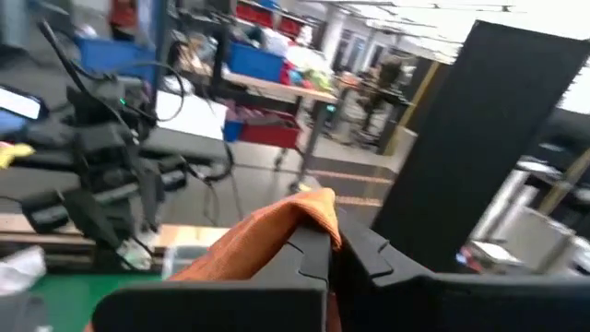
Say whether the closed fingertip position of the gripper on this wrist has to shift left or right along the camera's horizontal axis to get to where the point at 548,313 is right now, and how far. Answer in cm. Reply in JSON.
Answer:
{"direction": "right", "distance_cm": 1.9}

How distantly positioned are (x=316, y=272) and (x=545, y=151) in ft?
9.985

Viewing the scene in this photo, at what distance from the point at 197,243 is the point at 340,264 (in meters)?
0.784

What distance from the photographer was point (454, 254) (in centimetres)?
175.9

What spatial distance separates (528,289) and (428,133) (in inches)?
72.73

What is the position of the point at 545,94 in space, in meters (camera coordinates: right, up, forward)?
(1.159, 0.340, 1.382)

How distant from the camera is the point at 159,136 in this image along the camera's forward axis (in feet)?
3.155

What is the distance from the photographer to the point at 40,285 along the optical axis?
0.571m

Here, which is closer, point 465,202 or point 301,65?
point 465,202

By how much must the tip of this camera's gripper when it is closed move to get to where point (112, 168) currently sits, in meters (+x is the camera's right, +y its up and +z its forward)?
(-0.247, 0.017, 0.268)

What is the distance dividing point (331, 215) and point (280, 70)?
2.600m

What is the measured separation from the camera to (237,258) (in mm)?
91

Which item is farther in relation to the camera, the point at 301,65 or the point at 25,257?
the point at 301,65

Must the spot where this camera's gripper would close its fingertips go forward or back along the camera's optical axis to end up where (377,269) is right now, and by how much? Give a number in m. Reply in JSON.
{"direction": "back", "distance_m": 0.048}

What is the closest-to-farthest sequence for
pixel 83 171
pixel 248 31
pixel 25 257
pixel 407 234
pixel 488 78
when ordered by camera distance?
pixel 83 171, pixel 25 257, pixel 488 78, pixel 407 234, pixel 248 31

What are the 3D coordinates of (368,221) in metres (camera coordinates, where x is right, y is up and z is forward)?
(0.692, -0.539, 2.940)

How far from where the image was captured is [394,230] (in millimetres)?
1936

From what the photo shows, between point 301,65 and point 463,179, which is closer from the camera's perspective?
point 463,179

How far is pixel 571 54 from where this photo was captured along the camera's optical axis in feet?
4.336

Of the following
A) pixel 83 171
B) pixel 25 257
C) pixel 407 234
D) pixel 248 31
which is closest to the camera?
pixel 83 171

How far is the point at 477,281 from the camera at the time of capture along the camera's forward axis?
0.034 meters

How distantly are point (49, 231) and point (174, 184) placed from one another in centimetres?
15.3

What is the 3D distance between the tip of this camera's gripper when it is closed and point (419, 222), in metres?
1.903

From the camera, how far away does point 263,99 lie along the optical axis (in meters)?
2.992

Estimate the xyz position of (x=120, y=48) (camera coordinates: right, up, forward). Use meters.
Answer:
(-1.331, 0.888, 2.213)

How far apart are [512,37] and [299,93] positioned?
158.2cm

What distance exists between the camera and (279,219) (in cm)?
9.2
